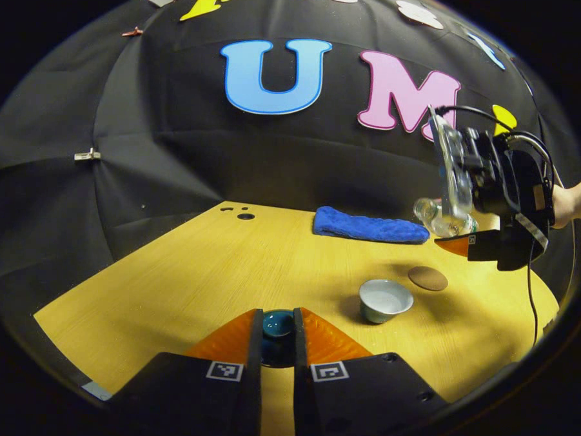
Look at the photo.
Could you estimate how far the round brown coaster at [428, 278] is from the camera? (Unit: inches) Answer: 13.4 in
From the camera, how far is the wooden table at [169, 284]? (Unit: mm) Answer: 283 mm
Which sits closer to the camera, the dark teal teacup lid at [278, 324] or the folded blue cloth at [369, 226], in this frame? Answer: The dark teal teacup lid
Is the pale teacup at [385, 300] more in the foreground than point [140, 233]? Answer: Yes
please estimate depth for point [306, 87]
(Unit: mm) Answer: 483 mm
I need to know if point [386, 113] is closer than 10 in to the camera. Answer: No
